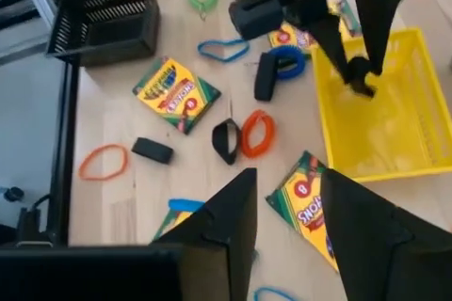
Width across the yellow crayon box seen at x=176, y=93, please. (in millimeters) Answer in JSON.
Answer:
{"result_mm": 68}
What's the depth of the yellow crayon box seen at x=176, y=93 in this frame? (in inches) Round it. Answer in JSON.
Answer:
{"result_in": 16}
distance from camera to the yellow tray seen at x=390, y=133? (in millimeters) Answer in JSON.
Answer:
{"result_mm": 334}
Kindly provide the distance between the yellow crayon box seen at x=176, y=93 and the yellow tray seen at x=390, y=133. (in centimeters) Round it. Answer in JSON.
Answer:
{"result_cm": 27}
